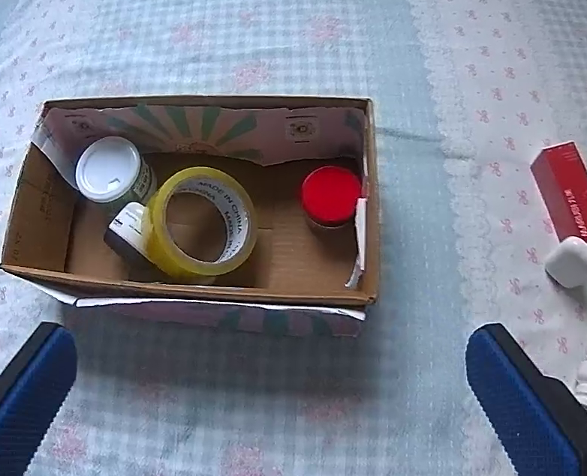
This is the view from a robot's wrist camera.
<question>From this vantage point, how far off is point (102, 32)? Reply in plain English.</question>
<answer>Point (102, 32) has a depth from the camera of 51.6 cm.</answer>
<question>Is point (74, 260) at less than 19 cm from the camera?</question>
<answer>No</answer>
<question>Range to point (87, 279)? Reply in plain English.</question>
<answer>The distance between the lens and point (87, 279) is 32.0 cm.</answer>
